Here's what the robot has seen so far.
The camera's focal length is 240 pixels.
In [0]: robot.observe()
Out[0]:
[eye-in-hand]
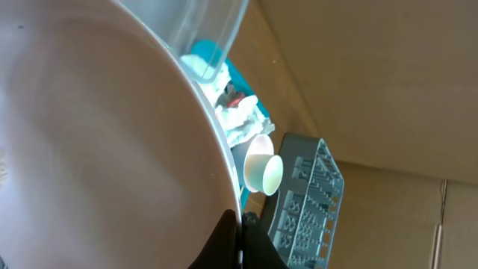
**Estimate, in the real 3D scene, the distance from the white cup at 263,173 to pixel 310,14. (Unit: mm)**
337

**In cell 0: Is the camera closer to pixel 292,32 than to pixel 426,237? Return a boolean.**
True

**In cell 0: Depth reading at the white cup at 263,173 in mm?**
435

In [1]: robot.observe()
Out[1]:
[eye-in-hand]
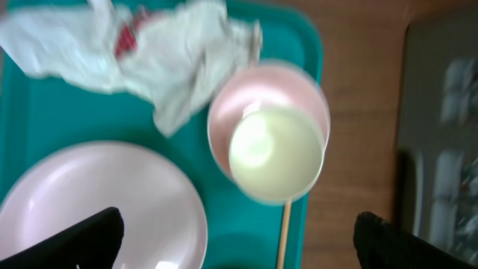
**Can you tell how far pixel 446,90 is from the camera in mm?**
257

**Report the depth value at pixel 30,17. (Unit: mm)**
208

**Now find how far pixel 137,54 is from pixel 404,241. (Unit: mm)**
216

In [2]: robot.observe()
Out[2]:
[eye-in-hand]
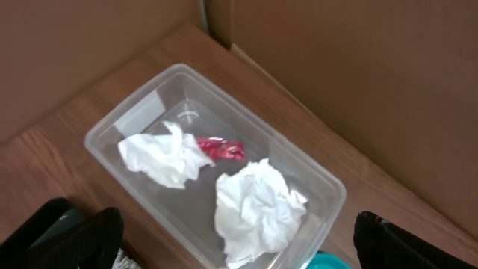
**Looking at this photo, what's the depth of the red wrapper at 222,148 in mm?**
405

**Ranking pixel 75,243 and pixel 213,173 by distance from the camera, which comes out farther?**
pixel 213,173

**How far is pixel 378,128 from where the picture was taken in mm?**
376

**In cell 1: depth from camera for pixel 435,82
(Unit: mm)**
267

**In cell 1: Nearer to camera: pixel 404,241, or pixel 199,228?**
pixel 404,241

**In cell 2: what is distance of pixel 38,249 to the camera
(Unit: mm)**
61

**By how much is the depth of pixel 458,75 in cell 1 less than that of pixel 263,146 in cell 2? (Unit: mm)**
154

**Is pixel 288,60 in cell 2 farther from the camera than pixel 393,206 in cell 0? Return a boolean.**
False

